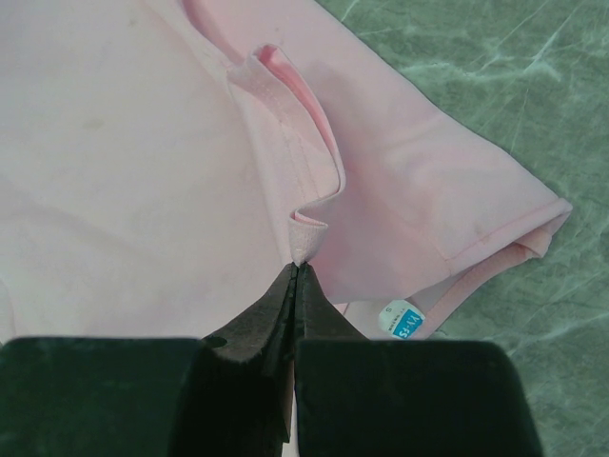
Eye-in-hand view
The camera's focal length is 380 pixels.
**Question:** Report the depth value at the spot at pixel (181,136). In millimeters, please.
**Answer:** 274mm

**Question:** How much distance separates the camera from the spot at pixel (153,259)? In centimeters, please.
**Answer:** 27.6cm

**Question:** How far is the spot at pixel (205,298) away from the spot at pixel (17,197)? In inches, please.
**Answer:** 6.7in

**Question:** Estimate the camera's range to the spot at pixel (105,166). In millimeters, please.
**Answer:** 281mm

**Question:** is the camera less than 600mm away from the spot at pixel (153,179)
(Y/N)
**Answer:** Y

